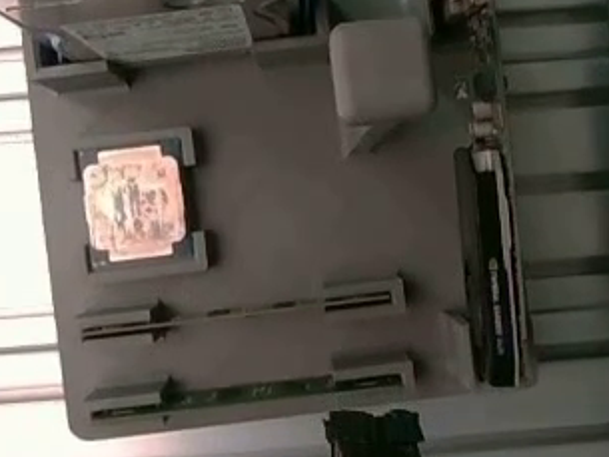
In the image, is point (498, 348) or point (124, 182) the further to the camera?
point (124, 182)

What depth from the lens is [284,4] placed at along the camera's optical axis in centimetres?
28.0

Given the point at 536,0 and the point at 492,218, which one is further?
the point at 536,0

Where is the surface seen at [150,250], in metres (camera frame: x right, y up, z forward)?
(-0.067, -0.009, 0.348)

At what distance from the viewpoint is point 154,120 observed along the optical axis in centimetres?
35.7

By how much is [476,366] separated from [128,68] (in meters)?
0.198

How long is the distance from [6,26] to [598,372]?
32.3 cm

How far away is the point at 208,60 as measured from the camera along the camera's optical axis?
354 mm

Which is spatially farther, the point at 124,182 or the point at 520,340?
the point at 124,182

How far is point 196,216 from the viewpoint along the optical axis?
35.8 cm

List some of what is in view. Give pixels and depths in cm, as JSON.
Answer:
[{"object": "holder", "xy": [266, 178], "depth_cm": 35.7}, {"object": "sticks", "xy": [246, 304], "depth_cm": 36.0}]

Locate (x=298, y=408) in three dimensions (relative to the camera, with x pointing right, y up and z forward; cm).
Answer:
(-0.3, -8.1, 35.9)

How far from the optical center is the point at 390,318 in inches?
14.11

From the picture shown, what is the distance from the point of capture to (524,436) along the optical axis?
0.373m

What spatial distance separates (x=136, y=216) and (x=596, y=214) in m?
0.212

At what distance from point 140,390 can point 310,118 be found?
0.467 feet

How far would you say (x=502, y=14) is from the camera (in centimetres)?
36.6

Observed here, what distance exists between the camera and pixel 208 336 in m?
0.361
